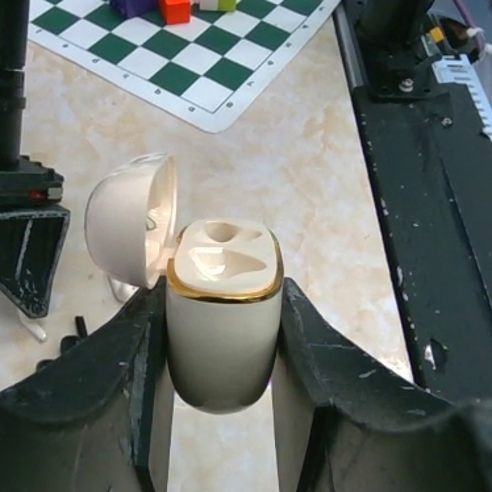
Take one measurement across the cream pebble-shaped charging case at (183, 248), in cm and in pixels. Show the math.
Physical span ≈ 5.5 cm
Edge pixels: (129, 163), (267, 379)
Span in pixels = √((267 − 129)² + (379 − 163)²) = 256 px
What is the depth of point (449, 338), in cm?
39.6
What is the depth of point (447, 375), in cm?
38.1
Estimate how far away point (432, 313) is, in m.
0.408
